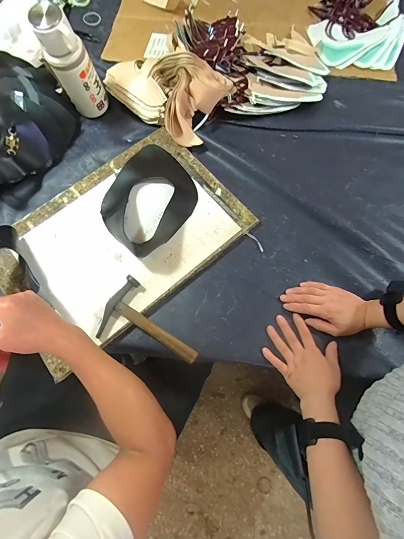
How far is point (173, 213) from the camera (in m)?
0.57
